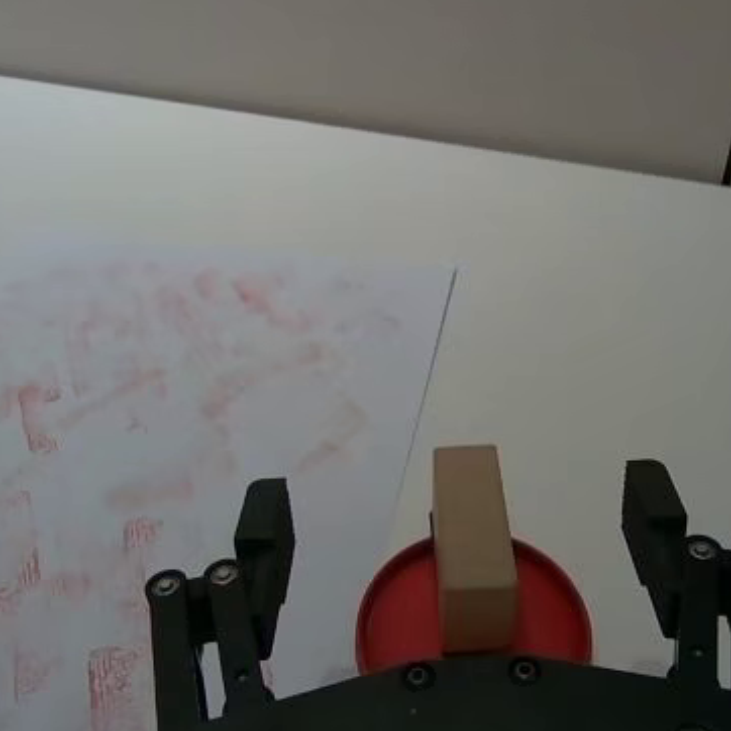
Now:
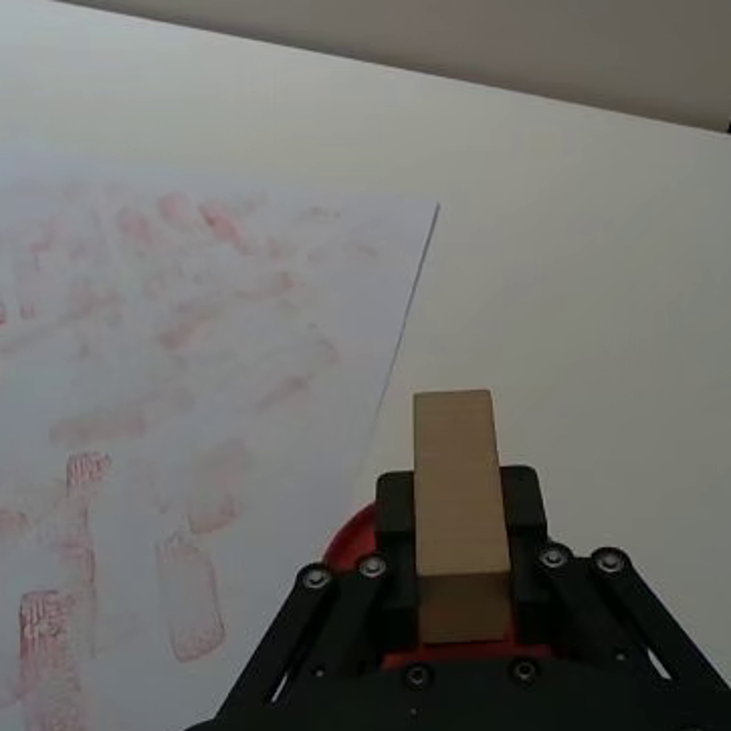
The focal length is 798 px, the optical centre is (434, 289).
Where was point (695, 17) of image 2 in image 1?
[685, 80]
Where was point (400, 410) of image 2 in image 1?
[424, 464]
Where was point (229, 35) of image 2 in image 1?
[250, 116]
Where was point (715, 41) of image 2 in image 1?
[705, 101]
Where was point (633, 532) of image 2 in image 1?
hidden
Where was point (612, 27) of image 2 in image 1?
[608, 92]
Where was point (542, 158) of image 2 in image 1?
[548, 219]
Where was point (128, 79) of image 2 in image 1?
[159, 163]
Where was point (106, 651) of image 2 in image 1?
hidden
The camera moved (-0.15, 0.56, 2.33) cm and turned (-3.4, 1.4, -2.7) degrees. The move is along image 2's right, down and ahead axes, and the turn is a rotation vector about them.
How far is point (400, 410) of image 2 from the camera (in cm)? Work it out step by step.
In image 1: (424, 464)
Lens distortion: small
Corrected for the turn = (424, 464) rotated by (3.4, -1.4, 2.7) degrees = (398, 414)
Disparity in y = 414 - 410 = 4 px, too small to triangulate
Estimated depth ≈ 26.2 cm
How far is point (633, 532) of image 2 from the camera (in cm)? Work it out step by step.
In image 1: hidden, so can't triangulate
Estimated depth ≈ 23.1 cm
